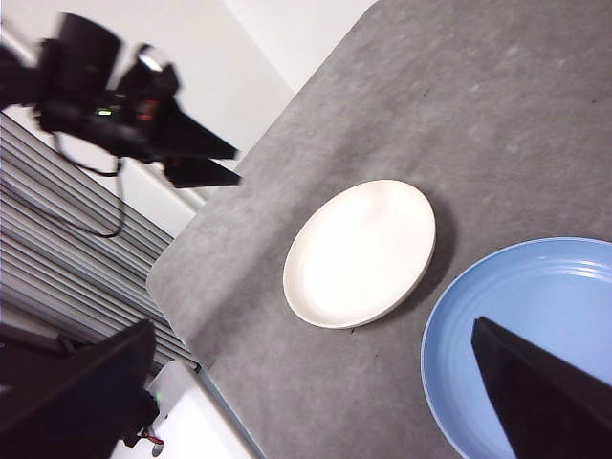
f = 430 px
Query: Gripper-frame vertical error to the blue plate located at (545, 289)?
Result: down 10.3 cm
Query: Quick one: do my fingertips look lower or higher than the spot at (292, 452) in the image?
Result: higher
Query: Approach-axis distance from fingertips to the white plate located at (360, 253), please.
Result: 35.8 cm
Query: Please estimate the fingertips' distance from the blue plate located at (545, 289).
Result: 29.9 cm
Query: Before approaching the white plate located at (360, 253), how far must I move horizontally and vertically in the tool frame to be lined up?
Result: right 5.5 cm / down 14.0 cm
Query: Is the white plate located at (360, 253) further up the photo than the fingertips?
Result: yes
